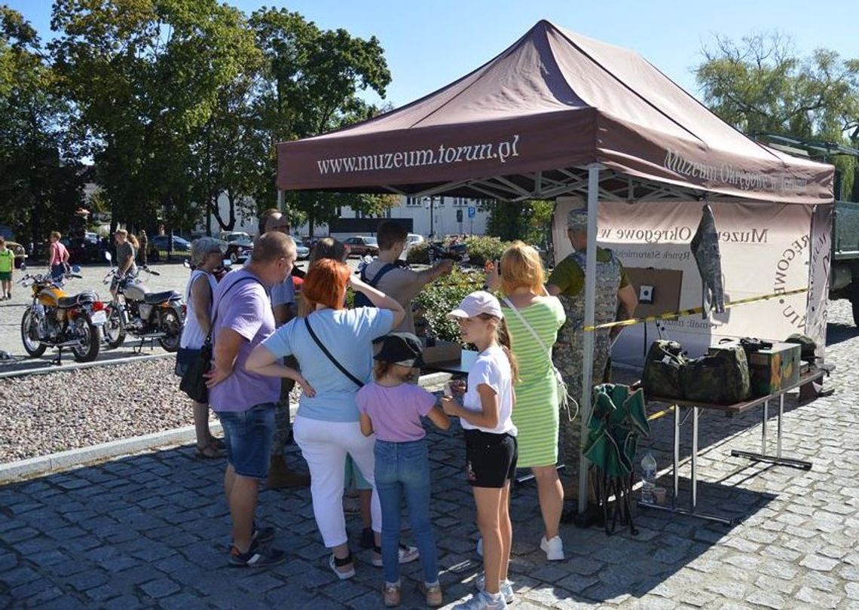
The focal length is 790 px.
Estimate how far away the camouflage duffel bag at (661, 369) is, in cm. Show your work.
Endpoints: (663, 339), (663, 398)
Actual size ~ 37.2 cm
Size in pixels = 398 - 339 = 59 px
Depth = focal length * actual size / size in pixels = 790 * 37.2 / 59 = 498.1 cm
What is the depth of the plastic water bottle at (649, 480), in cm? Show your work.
Endpoints: (648, 451), (649, 503)
Actual size ~ 34.3 cm
Size in pixels = sqrt((649 - 648)**2 + (503 - 451)**2) = 52 px
Depth = focal length * actual size / size in pixels = 790 * 34.3 / 52 = 521.1 cm
